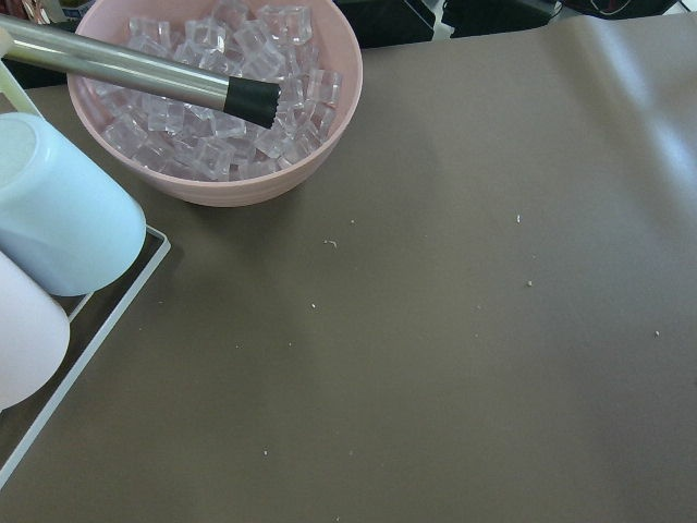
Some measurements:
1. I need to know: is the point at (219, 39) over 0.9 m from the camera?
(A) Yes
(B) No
(B)
